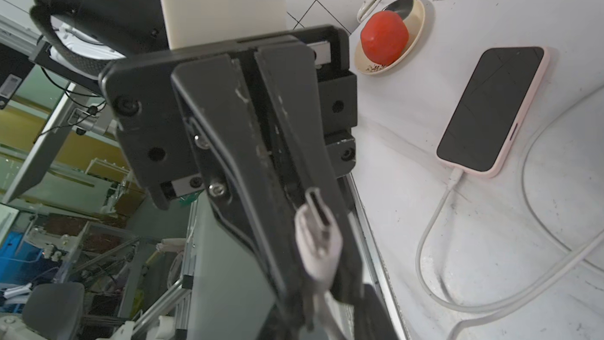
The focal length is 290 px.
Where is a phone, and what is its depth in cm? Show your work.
Pixel: (505, 80)
Edge pixels: (463, 169), (520, 47)
Size in pixels = √((520 - 463)² + (169 - 47)²) = 135 px
Real size ≈ 14.9 cm
Distance = focal length · real size / size in pixels = 290 · 14.9 / 135 = 32.0 cm
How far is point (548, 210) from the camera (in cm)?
26.1
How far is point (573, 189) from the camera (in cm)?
25.5
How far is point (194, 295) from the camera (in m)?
0.68
